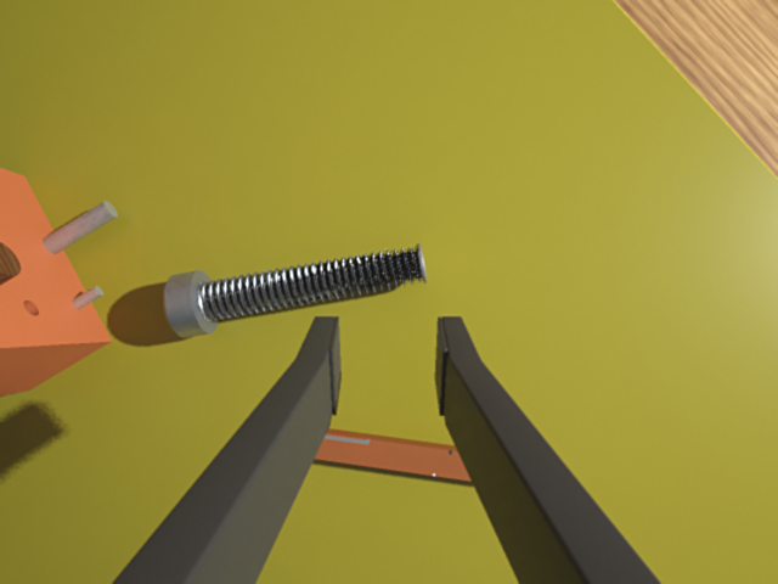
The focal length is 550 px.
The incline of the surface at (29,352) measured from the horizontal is 90 degrees.
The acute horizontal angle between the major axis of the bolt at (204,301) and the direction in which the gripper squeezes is 10 degrees.
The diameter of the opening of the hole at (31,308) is 0.3 in.
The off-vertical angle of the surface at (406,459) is 90 degrees.
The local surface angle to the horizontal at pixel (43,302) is 90 degrees.
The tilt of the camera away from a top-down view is 5 degrees.
